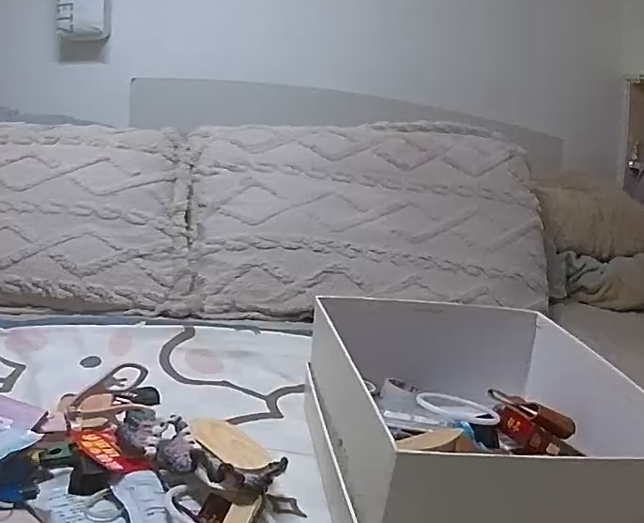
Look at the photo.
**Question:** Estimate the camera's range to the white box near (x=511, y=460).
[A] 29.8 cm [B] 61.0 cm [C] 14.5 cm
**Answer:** A

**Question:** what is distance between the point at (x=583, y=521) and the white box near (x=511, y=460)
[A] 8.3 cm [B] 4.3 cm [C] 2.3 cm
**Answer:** A

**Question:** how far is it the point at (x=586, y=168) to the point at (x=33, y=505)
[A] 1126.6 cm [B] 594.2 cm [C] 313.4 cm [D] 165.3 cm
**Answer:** D

